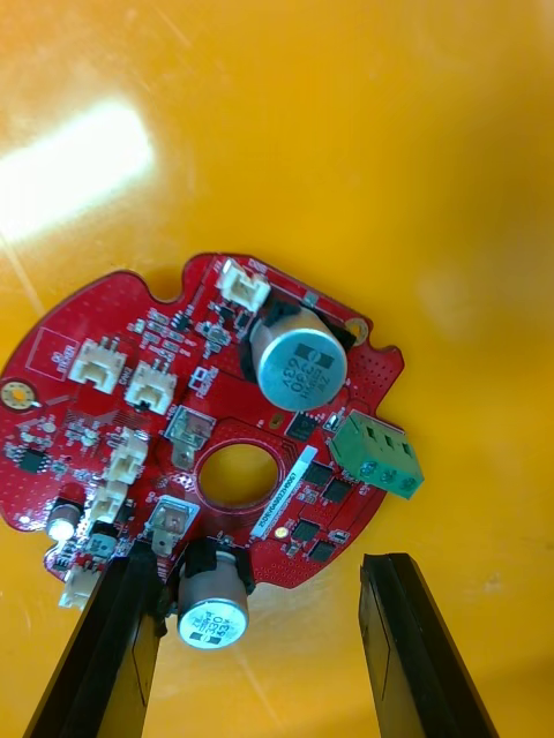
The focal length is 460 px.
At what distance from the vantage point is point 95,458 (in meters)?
0.10

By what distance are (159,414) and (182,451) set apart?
1.0 centimetres

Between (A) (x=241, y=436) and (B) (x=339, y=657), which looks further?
(B) (x=339, y=657)

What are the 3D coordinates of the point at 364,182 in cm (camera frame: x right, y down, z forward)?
(2.0, -3.5, 9.1)

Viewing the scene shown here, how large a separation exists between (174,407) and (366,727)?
0.12m

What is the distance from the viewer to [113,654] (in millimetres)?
76

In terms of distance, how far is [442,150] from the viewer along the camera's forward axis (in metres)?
0.09

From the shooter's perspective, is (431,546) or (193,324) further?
(431,546)

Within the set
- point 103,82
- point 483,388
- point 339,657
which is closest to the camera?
point 103,82

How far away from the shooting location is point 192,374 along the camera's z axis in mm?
93

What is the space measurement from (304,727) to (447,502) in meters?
0.09

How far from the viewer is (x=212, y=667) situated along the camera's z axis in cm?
13.2

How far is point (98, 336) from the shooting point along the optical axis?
3.46 inches

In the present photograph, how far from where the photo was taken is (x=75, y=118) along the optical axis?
87 millimetres

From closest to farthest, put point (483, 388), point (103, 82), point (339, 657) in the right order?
point (103, 82) < point (483, 388) < point (339, 657)

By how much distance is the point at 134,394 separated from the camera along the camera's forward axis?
0.290 ft

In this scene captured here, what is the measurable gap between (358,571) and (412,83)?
11.6 centimetres

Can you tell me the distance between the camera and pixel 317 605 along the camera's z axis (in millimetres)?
125

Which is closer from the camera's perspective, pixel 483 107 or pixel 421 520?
pixel 483 107

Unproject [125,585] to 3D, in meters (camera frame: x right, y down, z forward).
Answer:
(-0.028, 0.046, 0.091)

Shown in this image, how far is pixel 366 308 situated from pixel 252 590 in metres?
0.07

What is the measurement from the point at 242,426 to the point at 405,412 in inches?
1.53

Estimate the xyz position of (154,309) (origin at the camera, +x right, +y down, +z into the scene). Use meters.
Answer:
(-0.021, -0.009, 0.087)
